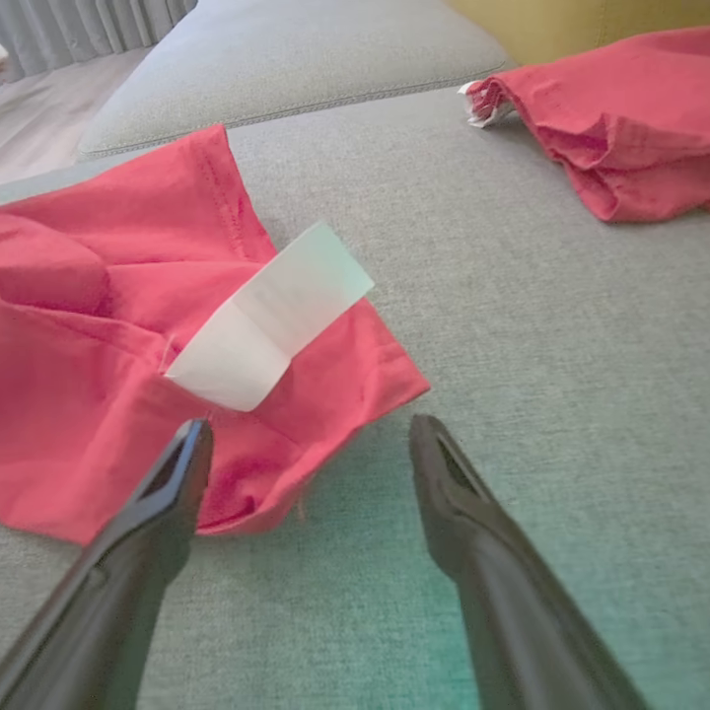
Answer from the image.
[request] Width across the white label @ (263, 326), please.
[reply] approx. 24 mm
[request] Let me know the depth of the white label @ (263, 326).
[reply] approx. 135 mm
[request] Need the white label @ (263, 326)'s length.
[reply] approx. 58 mm
